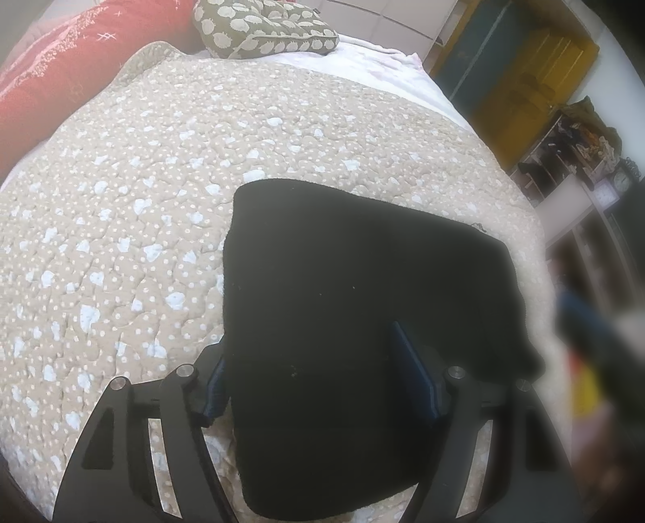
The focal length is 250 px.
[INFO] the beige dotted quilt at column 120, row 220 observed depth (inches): 5.3
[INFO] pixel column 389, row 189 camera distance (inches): 8.9
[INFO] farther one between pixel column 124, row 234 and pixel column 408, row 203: pixel column 408, row 203
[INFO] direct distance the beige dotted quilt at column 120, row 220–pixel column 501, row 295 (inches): 11.3
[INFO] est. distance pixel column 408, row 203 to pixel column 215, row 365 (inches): 8.5
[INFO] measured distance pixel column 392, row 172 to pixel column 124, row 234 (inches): 9.7
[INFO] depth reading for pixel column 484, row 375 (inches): 4.7
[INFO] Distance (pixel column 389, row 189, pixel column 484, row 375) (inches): 7.2
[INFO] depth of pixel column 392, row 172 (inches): 9.5
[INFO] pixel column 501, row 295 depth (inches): 6.0
